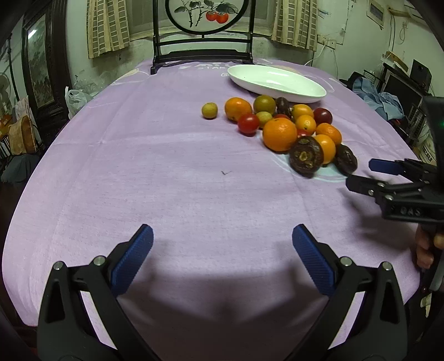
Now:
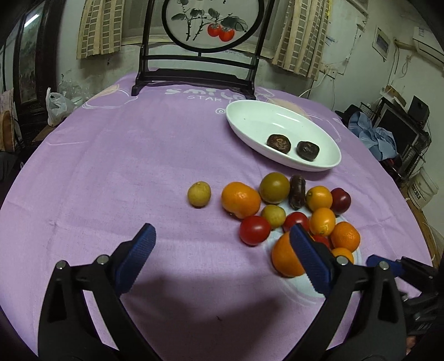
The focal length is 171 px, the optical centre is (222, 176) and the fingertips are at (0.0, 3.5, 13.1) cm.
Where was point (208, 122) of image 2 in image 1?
[216, 81]
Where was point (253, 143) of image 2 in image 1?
[249, 85]
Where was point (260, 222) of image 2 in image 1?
[251, 116]
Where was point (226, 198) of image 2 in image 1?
[228, 106]
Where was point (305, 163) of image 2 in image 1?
[289, 92]
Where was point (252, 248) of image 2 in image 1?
[248, 137]
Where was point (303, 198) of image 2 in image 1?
[287, 111]
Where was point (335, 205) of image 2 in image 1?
[317, 118]
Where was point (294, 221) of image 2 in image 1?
[278, 117]
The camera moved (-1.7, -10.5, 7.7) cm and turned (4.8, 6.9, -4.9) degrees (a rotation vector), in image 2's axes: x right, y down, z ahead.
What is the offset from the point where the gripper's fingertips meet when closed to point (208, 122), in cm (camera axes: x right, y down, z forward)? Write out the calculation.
In image 1: (216, 81)
Lens distortion: too large to triangulate
Depth by eye ~ 32.3 cm
Right of the camera ~ -2.6 cm
Down from the camera ~ -10.5 cm
From the fingertips = (right, down, depth) - fingertips = (-2.6, -10.5, 32.3) - (0.0, 3.5, 13.1) = (-2.6, -14.0, 19.2) cm
Between the fingers? no
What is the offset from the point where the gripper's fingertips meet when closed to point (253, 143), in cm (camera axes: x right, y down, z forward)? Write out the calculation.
In image 1: (249, 85)
Lens distortion: too large to triangulate
Depth by eye ~ 24.7 cm
Right of the camera ~ 4.6 cm
Down from the camera ~ -4.9 cm
From the fingertips = (right, down, depth) - fingertips = (4.6, -4.9, 24.7) - (0.0, 3.5, 13.1) = (4.6, -8.4, 11.6) cm
Between the fingers? no
